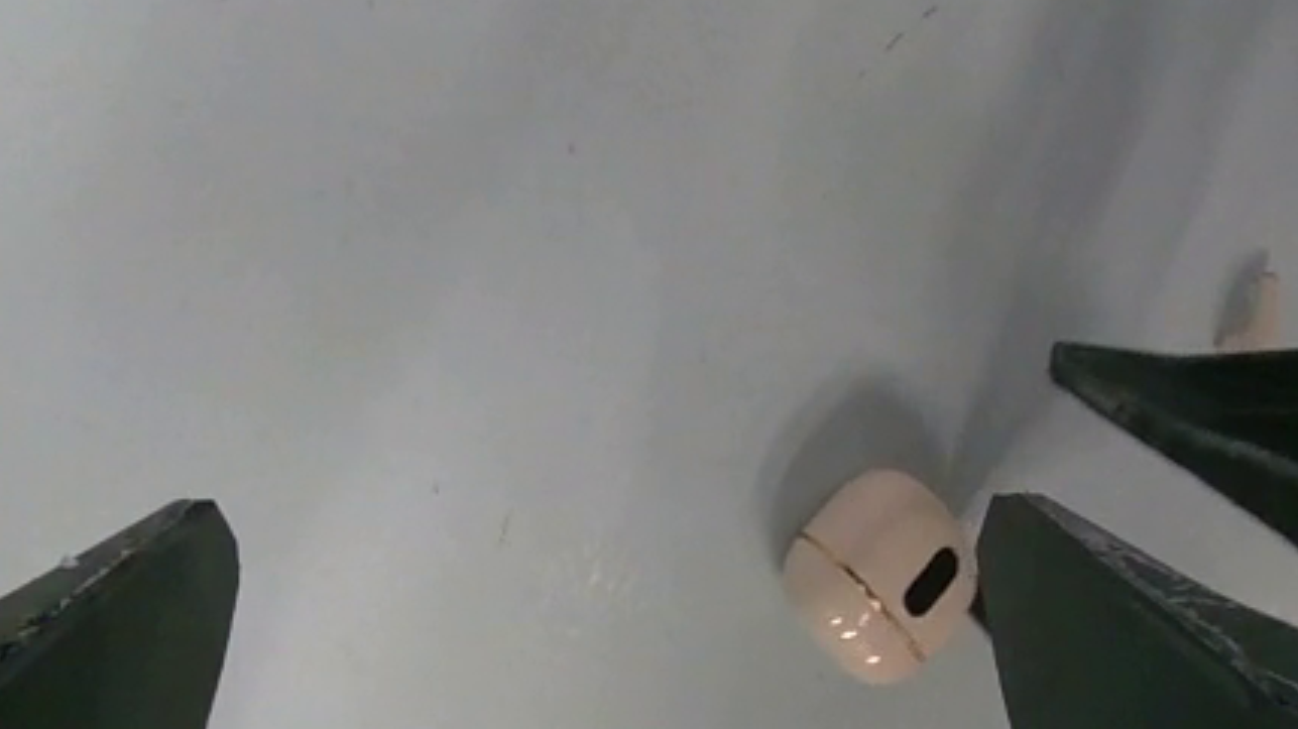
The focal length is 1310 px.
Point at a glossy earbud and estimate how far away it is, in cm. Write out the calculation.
Location: (878, 555)
Opposite edges: (819, 639), (948, 511)
Span in the image = sqrt((948 - 819)**2 + (639 - 511)**2) = 182 px
True span ~ 4.3 cm
Distance from the camera = focal length * true span / span in the image = 1310 * 4.3 / 182 = 31.0 cm
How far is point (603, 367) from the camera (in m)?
0.269
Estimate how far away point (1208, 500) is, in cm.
40.6
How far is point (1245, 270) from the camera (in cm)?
37.5
